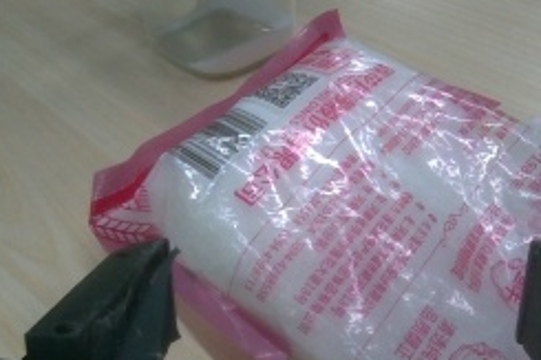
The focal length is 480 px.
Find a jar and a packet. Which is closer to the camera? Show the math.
Jar: pixel (215, 9), depth ≈ 23.5 cm
Packet: pixel (352, 195), depth ≈ 14.6 cm
Depths: 14.6 < 23.5
Closer: packet
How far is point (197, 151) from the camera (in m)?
0.16
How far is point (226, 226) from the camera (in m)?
0.14
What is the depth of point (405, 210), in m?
0.15
